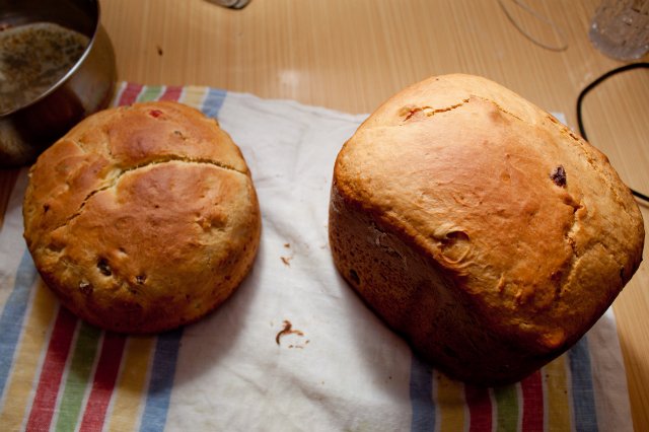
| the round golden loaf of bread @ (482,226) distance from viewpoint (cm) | 38.6 |
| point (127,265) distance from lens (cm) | 43.3 |
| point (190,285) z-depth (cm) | 44.3 |
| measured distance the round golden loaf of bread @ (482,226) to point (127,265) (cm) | 22.1 |
